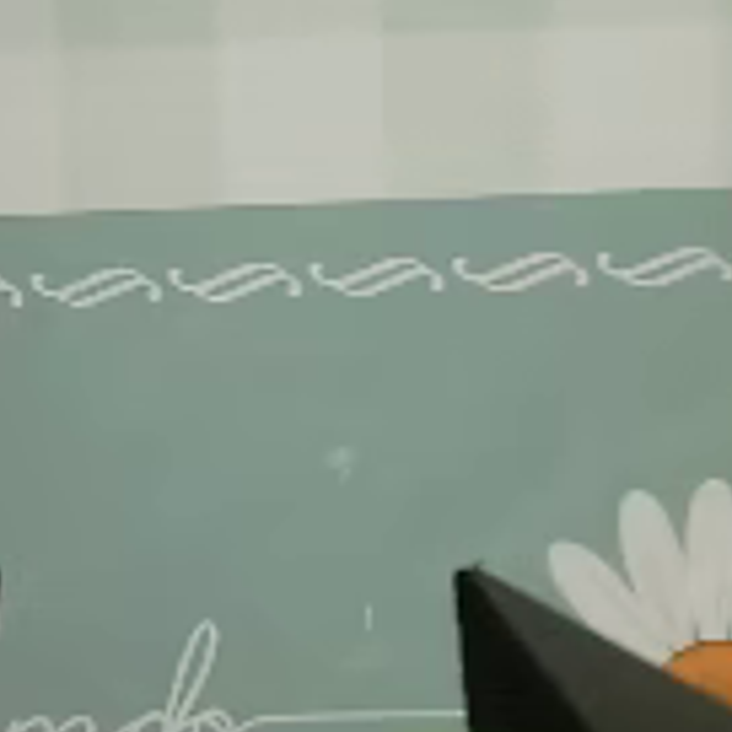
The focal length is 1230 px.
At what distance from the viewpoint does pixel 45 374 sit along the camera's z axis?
1.070 feet

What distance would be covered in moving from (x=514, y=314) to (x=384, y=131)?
0.194 feet

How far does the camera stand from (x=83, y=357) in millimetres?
326

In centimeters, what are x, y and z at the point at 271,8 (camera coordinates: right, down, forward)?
(-2.4, -9.2, 31.7)

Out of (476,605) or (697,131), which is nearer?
(476,605)

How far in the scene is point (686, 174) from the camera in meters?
0.33

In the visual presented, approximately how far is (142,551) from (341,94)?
0.13 m

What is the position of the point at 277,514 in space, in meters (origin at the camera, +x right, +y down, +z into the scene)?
(-0.024, 0.040, 0.335)

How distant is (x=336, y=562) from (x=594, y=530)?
7.0 centimetres

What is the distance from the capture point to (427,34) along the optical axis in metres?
0.32

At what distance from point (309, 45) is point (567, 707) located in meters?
0.21

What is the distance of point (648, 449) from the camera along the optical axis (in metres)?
0.34

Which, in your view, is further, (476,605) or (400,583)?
(400,583)

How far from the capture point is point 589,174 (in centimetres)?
33.0

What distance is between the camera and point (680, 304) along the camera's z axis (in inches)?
13.24

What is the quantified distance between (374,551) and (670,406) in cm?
8.7

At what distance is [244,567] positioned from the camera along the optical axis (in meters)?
0.34

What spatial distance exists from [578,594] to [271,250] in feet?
0.41

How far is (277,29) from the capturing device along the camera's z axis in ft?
1.04

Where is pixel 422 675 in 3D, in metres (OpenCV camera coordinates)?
(0.015, 0.085, 0.343)
